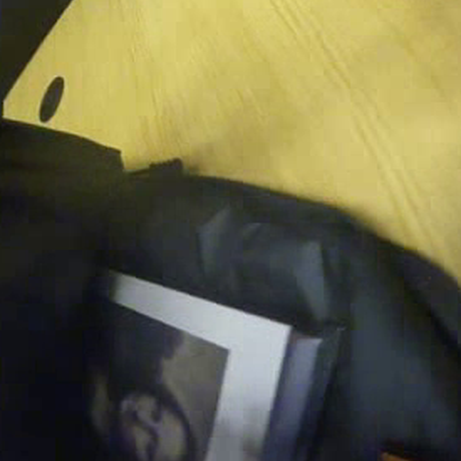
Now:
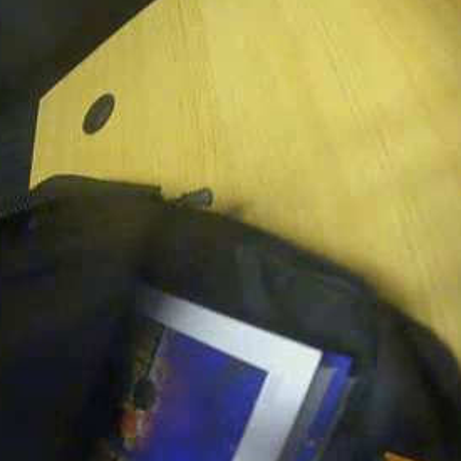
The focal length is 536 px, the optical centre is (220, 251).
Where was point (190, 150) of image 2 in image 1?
[140, 115]
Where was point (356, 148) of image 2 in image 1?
[300, 60]
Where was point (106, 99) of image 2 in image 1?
[56, 83]
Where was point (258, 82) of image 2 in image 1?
[192, 22]
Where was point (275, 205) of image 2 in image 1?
[227, 143]
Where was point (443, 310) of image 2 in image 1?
[427, 225]
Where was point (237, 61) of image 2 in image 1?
[169, 7]
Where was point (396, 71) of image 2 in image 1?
out of view
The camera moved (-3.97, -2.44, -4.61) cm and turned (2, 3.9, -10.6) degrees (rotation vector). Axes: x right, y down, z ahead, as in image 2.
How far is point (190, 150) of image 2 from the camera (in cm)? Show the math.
Match in image 1: (140, 115)
Lens distortion: too large to triangulate
Depth ≈ 41.7 cm
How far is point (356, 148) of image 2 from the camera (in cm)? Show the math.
Match in image 1: (300, 60)
Lens distortion: too large to triangulate
Depth ≈ 31.2 cm
